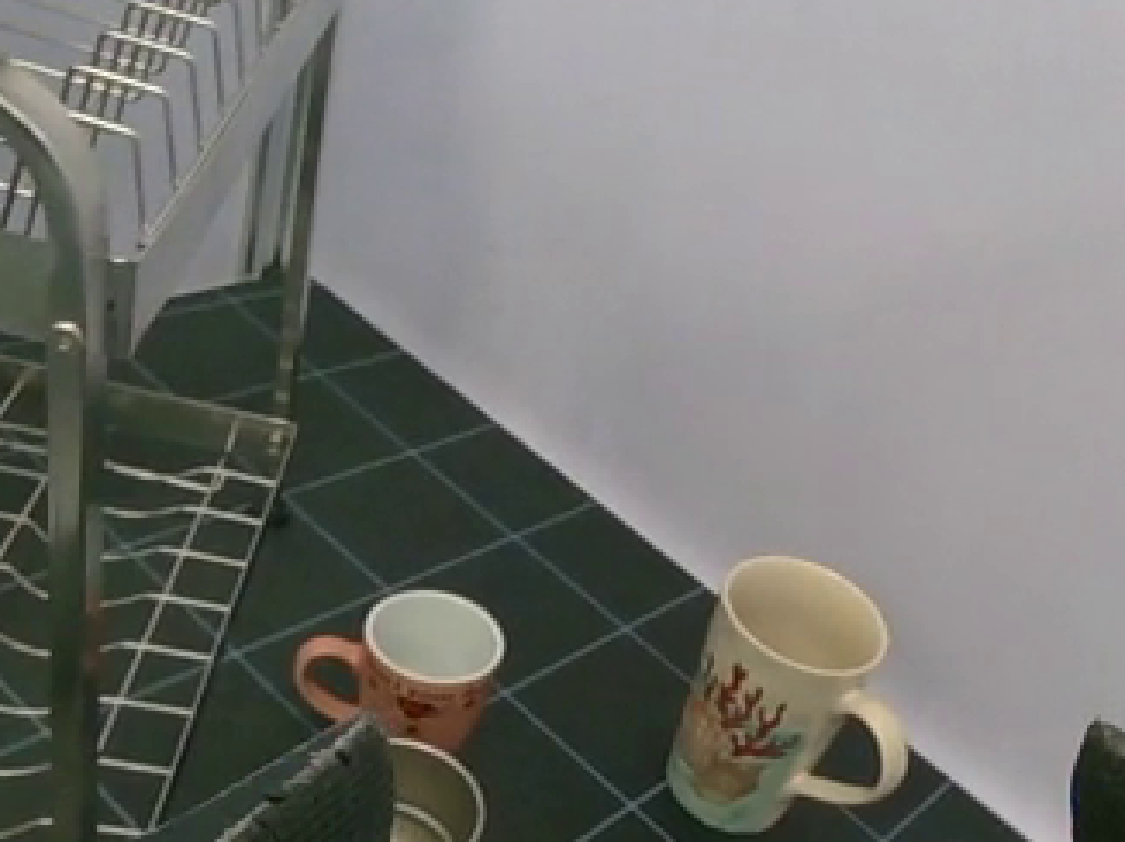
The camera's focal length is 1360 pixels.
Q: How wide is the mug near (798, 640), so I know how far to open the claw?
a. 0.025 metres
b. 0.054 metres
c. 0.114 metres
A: c
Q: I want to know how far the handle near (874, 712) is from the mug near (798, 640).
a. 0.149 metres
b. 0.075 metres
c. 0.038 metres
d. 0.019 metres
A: b
